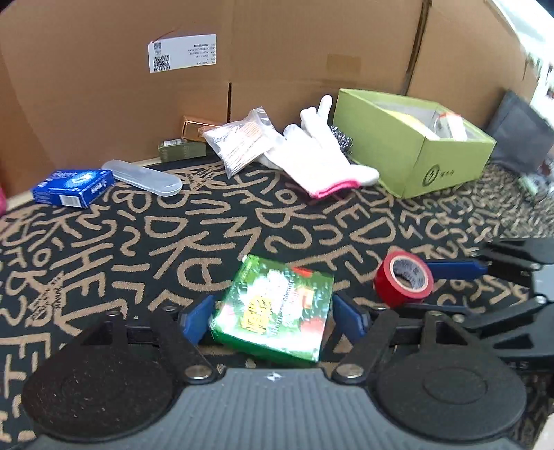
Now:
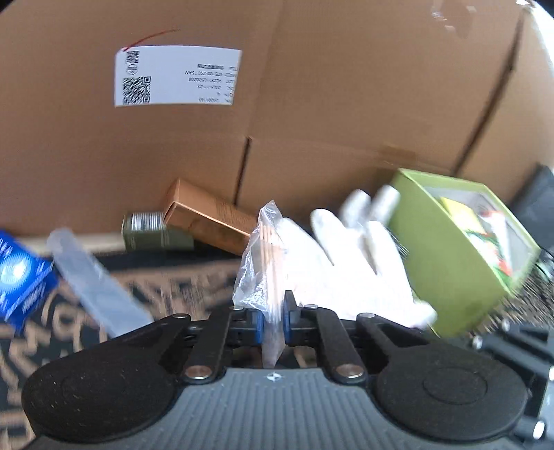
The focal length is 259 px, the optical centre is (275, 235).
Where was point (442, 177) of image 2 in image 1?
[383, 94]
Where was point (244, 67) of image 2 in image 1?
[219, 42]
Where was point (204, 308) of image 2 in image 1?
[213, 177]
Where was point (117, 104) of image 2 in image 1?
[151, 72]
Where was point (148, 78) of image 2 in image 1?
[167, 56]
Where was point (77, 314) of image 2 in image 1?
[130, 191]
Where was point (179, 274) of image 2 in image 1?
[196, 167]
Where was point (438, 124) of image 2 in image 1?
[368, 55]
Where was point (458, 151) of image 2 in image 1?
[398, 76]
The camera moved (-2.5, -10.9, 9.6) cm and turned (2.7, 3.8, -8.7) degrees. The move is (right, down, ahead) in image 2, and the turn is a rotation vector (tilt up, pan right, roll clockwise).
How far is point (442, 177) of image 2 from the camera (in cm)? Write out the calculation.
In image 1: (383, 94)
Lens distortion: too large to triangulate
Depth by eye ≈ 26.1 cm
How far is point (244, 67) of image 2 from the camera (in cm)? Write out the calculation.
In image 1: (219, 42)
Lens distortion: too large to triangulate
Depth by eye ≈ 13.8 cm
